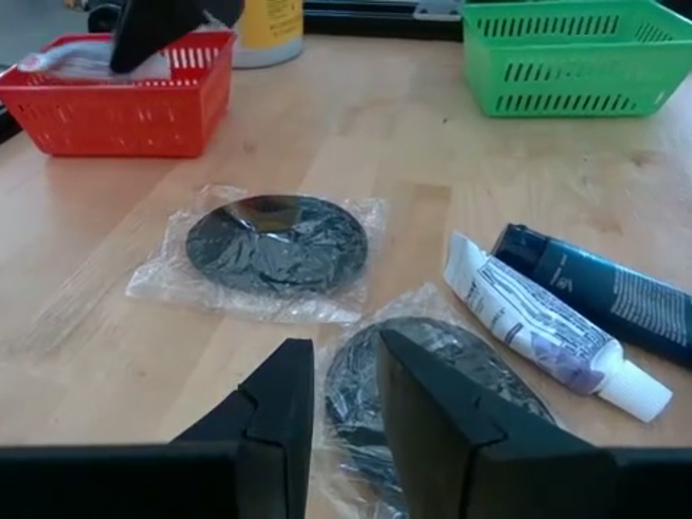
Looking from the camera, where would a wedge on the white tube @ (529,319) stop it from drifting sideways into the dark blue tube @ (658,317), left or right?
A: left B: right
B
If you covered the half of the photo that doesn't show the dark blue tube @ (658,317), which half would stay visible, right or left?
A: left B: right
B
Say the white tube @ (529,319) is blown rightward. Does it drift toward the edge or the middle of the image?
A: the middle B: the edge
B
